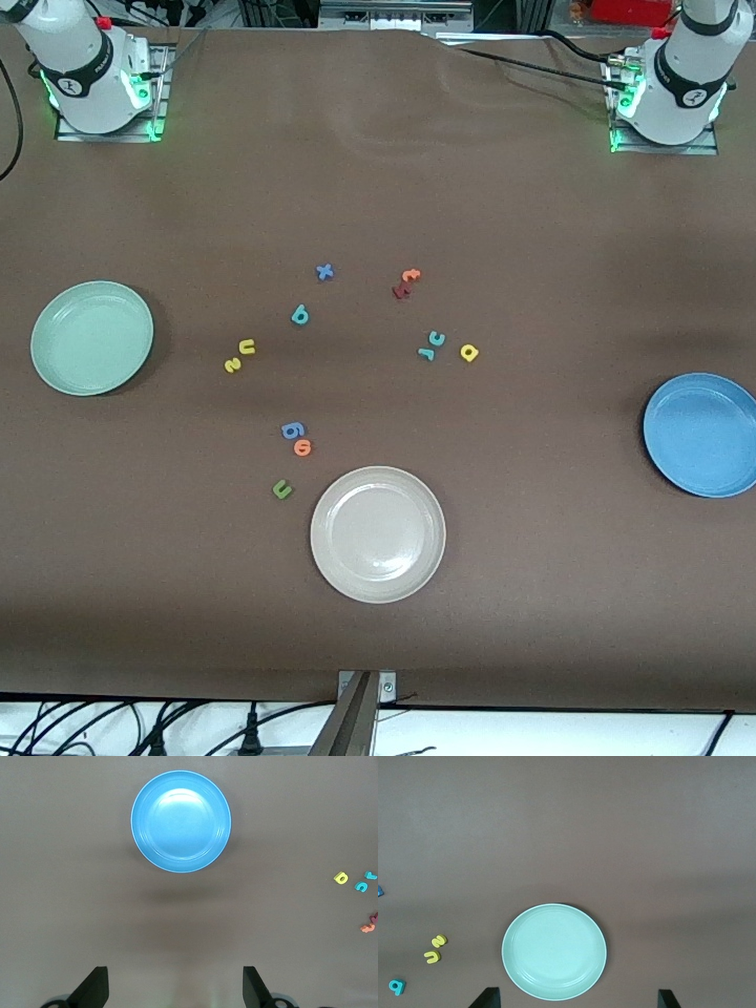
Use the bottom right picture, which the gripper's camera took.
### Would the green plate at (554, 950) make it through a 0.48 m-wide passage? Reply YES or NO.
YES

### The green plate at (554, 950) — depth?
53.0 cm

